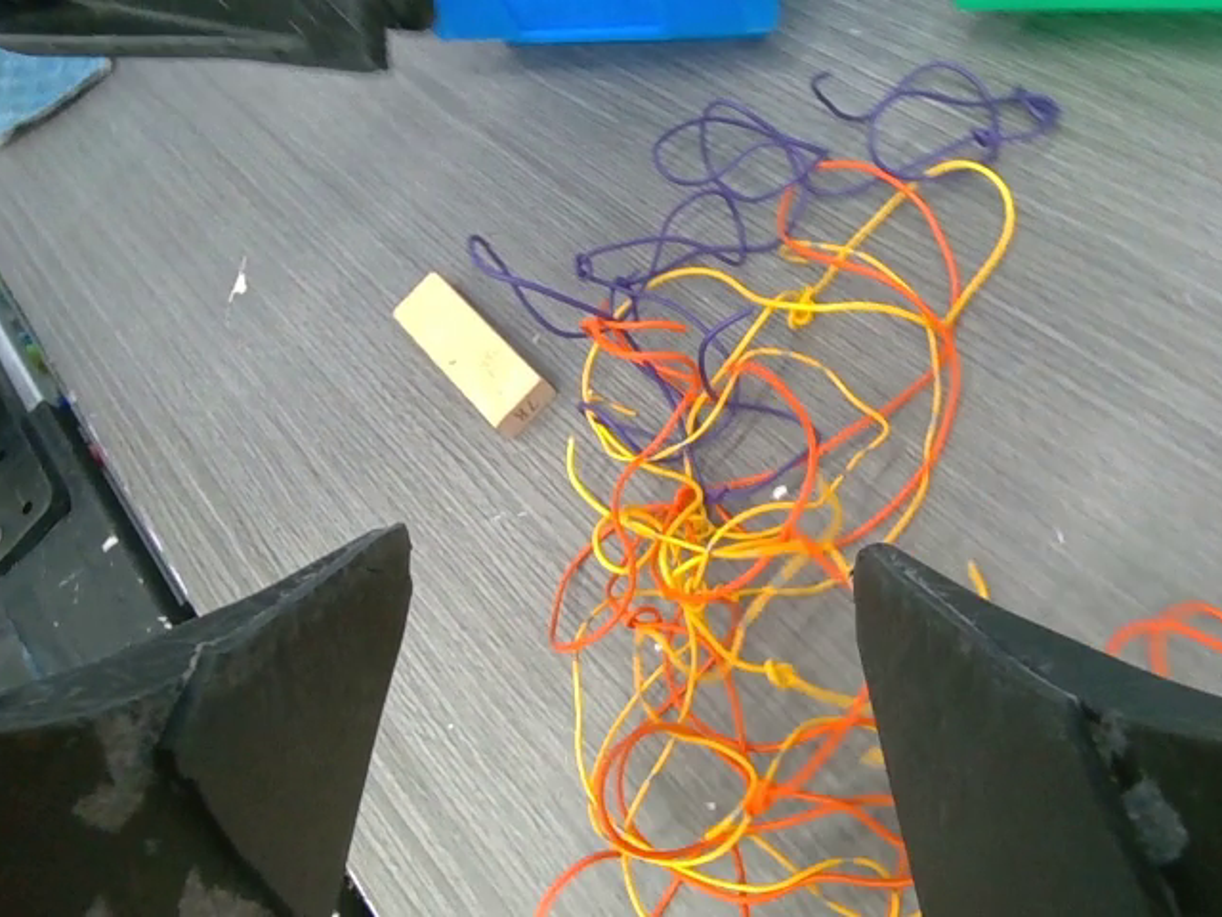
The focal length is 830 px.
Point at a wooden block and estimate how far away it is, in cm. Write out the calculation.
Position in the image: (485, 367)
Edges: (449, 377), (495, 332)
Apparent size = √((495 − 449)² + (377 − 332)²) = 64 px
True size ≈ 2.4 cm
Depth = focal length × true size ÷ apparent size = 830 × 2.4 ÷ 64 = 31.1 cm
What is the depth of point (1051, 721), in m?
0.078
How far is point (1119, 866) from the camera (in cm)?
6.7
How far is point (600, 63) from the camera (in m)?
0.352
